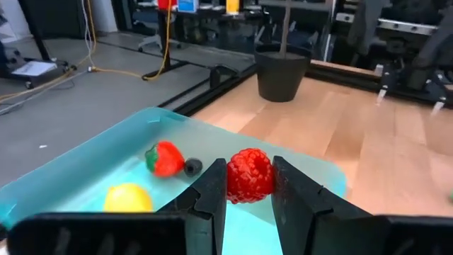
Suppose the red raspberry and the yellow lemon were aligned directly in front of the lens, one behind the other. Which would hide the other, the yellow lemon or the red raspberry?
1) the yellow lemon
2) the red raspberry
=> 2)
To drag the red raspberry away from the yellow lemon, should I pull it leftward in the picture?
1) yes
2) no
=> 2)
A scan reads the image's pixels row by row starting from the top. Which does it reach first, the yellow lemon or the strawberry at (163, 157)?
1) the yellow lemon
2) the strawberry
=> 2)
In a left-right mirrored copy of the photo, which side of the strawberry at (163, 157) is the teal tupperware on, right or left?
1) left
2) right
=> 2)
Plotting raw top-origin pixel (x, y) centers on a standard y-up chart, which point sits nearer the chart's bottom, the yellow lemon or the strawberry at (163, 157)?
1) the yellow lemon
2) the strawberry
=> 2)
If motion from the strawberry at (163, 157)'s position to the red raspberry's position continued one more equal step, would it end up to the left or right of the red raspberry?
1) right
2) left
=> 1)
